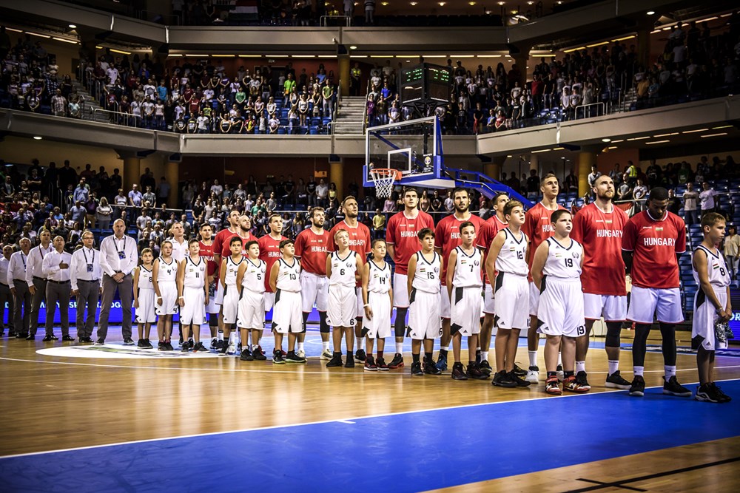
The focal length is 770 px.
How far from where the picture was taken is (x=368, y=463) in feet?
17.8

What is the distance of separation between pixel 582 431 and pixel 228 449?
303cm

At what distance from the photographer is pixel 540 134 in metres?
30.0

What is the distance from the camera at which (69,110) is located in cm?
2902

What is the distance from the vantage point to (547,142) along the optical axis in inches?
1167

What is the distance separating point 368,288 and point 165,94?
24183mm

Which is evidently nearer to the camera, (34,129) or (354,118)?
(34,129)

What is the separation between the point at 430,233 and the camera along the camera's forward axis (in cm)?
1068

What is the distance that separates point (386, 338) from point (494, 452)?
11.5 meters

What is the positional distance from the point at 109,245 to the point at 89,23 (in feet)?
65.4

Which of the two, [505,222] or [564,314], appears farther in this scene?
[505,222]

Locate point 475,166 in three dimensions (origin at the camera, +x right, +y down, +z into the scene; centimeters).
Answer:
(500, -379, 3638)

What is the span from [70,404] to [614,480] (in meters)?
5.53

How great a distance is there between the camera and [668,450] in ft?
19.2

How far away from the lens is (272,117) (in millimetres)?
32500

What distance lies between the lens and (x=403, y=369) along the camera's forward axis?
11297mm

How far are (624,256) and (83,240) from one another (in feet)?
37.7

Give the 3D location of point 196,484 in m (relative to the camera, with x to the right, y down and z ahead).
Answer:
(-1.10, 1.51, 4.86)

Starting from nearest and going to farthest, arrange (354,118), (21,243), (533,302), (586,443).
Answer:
(586,443)
(533,302)
(21,243)
(354,118)

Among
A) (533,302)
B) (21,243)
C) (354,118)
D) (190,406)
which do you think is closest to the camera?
(190,406)

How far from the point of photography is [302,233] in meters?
13.0

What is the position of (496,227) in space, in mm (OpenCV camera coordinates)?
(1768, -270, 10750)

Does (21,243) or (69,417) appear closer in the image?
(69,417)
